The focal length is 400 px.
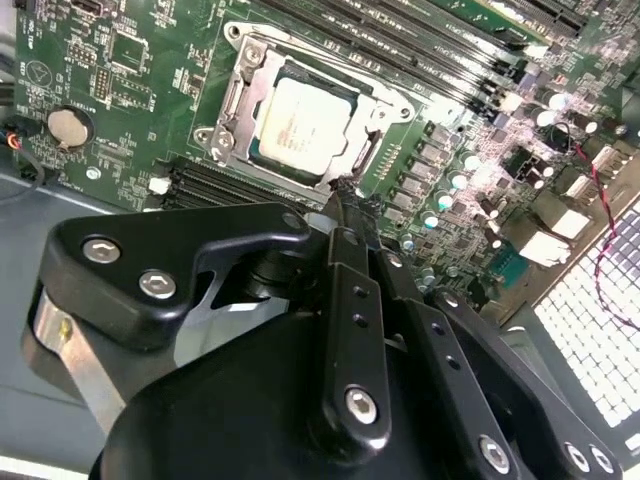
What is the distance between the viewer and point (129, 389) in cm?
6.4

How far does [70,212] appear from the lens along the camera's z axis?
221 millimetres

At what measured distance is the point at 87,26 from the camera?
0.187 m

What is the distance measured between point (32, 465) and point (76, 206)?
5.93 inches

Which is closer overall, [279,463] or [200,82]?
[279,463]

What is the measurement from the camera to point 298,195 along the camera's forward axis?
9.20 inches

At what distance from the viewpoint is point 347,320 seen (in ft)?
0.263

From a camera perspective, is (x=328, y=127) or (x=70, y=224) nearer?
(x=70, y=224)

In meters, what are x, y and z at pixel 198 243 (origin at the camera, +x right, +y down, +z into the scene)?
(-0.026, 0.001, 0.086)

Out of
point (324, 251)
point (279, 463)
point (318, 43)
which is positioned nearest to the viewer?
point (279, 463)

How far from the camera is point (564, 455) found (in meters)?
0.076

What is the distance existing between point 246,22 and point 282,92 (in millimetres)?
35

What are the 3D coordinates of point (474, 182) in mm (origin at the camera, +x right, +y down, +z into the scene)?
(90, -32, 229)

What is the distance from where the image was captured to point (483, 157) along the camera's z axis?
0.221 meters

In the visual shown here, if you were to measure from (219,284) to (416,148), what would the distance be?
155 millimetres

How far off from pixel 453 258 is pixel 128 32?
0.222 m

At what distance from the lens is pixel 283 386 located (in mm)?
68

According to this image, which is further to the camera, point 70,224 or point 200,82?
point 200,82

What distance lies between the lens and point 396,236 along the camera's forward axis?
24.8 centimetres

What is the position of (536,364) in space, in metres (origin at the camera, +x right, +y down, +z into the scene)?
(0.115, 0.067, 0.207)

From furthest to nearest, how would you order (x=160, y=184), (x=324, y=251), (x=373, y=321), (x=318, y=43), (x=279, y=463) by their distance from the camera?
(x=160, y=184)
(x=318, y=43)
(x=324, y=251)
(x=373, y=321)
(x=279, y=463)

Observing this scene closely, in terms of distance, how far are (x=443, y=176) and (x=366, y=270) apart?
0.141m

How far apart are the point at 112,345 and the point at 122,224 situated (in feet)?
0.081
